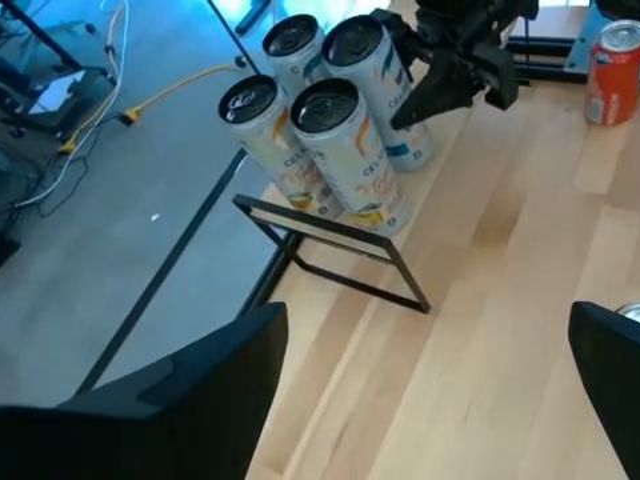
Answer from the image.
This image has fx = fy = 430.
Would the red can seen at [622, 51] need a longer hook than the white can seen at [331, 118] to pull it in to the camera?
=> yes
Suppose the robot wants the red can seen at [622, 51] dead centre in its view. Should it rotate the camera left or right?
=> right
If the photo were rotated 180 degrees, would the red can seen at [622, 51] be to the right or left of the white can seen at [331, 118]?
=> left
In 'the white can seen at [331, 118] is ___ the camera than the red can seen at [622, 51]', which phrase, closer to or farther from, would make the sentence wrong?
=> farther from
